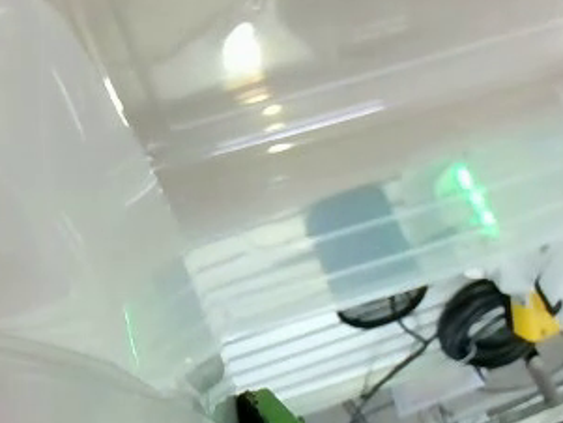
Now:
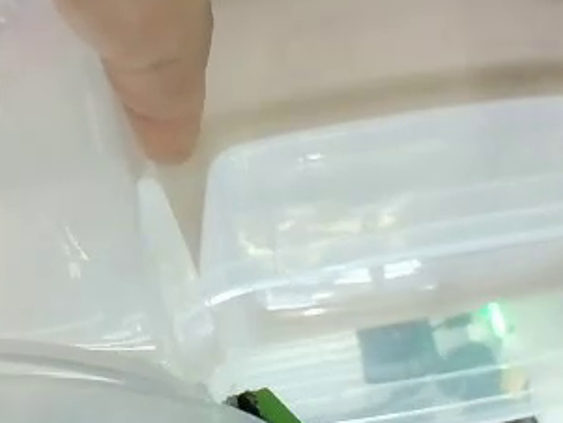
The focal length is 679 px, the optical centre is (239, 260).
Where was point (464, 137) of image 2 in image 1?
out of view
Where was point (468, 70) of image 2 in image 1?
out of view
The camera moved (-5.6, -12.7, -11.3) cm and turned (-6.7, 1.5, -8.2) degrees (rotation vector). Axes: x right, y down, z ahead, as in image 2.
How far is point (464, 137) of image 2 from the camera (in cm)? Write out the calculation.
Same point in image 1: out of view, so can't triangulate
Estimated depth: about 34.1 cm
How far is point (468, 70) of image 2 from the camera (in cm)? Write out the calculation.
Same point in image 1: out of view, so can't triangulate
Estimated depth: about 30.8 cm
